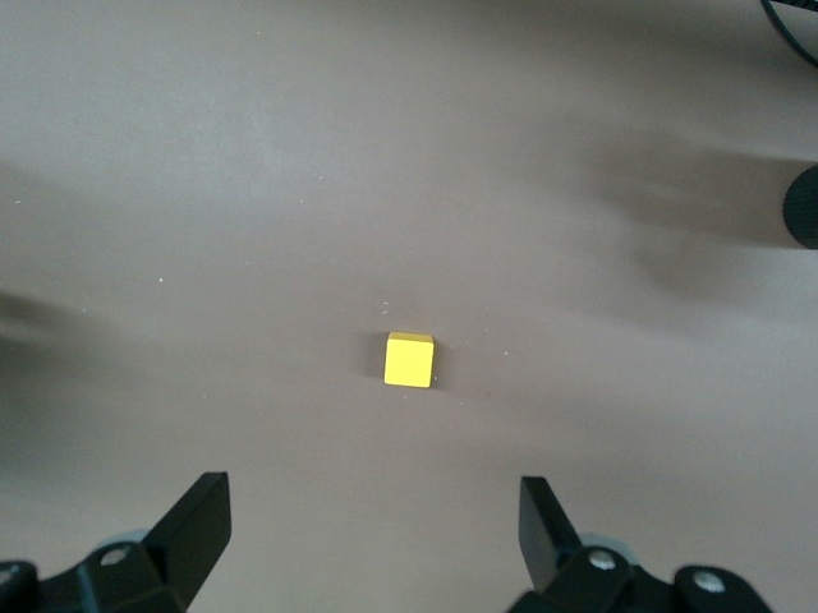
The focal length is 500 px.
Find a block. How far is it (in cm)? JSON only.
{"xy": [409, 360], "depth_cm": 53.4}
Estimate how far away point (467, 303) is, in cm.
57.4
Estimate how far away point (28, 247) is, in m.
0.58
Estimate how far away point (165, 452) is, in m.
0.61
